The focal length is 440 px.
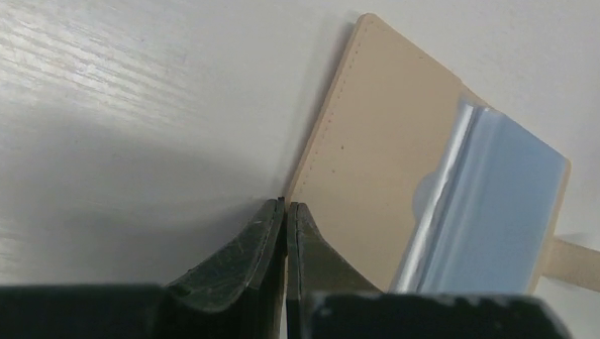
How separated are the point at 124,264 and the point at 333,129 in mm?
84

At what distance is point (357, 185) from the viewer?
0.561 feet

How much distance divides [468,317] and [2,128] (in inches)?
4.87

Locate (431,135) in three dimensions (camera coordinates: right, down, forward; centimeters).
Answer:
(5.7, -1.5, 18.8)

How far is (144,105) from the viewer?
5.17 inches

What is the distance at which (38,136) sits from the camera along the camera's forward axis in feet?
0.389

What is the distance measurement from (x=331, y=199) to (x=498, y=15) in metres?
0.125

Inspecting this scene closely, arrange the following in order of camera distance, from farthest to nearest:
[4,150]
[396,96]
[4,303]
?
[396,96], [4,150], [4,303]

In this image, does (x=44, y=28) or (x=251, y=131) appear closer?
(x=44, y=28)

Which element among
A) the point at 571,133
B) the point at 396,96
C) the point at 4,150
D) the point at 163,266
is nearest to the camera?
the point at 4,150

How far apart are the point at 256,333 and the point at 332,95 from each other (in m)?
0.106

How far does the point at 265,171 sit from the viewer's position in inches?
6.00

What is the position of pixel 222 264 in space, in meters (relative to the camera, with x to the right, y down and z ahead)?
(-0.016, 0.020, 0.091)

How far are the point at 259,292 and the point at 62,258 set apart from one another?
76mm

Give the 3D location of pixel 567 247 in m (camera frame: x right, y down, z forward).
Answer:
(0.146, 0.043, 0.237)

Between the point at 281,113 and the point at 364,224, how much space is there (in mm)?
56

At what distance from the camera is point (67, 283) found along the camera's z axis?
125 mm

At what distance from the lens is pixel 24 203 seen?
118 millimetres

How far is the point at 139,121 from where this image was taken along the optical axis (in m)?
0.131

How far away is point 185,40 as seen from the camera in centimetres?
13.5

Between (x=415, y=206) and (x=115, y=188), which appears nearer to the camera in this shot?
(x=115, y=188)

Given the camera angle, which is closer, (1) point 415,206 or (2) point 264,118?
(2) point 264,118

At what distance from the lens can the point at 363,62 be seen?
0.167 metres
